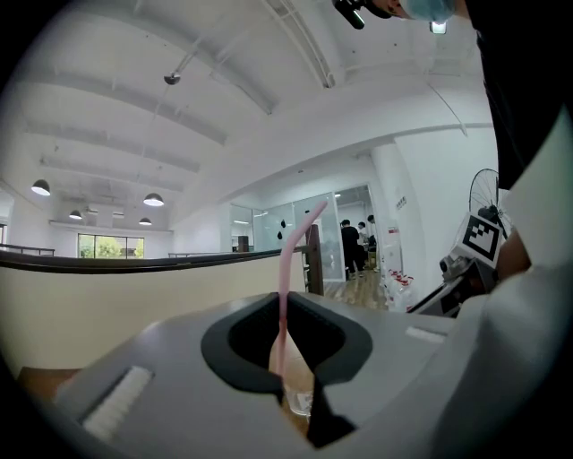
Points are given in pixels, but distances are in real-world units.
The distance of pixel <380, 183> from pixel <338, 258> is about 2.13 m.
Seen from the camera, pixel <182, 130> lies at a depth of 2.15 m.
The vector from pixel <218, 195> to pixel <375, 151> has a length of 3.64 m.
